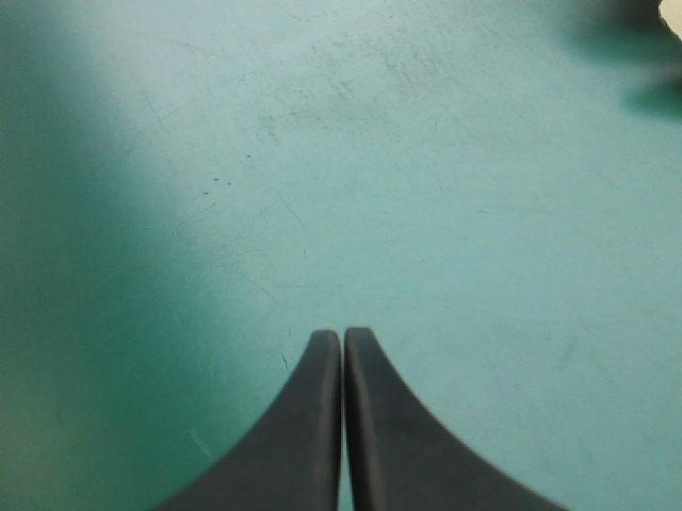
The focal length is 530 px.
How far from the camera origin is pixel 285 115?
0.406 meters

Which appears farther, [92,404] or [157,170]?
[157,170]

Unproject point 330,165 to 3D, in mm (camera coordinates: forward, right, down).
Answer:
(368, -4, -45)

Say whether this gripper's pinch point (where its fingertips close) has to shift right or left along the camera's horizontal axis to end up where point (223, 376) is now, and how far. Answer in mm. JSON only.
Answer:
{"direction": "left", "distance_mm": 61}

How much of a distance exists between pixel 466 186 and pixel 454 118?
0.225 feet

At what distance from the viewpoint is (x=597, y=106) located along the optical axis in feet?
1.255

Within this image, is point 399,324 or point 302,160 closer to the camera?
point 399,324

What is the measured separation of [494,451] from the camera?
243 mm

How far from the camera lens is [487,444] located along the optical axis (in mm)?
245

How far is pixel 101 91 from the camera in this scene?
0.444 m

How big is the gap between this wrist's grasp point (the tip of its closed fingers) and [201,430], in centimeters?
17.0

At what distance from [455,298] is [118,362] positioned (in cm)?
18.7

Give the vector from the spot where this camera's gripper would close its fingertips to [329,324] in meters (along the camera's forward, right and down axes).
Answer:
(0.171, -0.005, 0.021)

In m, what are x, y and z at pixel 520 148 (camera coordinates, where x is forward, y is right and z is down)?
(0.363, 0.126, -0.056)

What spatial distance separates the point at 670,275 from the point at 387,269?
0.154 meters

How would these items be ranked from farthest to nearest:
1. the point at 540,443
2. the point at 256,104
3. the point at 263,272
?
the point at 256,104 > the point at 263,272 > the point at 540,443

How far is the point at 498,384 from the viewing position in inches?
10.32

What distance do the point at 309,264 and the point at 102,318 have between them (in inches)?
4.82

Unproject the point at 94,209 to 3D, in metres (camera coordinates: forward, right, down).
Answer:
(0.360, -0.164, -0.014)

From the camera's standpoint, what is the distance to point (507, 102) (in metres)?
0.394

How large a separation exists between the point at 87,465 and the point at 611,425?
24.7 centimetres

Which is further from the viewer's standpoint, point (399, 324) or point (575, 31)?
point (575, 31)

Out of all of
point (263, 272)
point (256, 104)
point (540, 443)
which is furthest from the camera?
point (256, 104)

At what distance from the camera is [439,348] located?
0.276 m

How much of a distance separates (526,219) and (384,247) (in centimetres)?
8.9

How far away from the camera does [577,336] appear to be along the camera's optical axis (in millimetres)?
274

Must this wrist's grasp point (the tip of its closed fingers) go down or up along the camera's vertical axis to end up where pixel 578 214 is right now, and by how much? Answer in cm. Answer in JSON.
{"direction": "up", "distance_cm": 4.1}
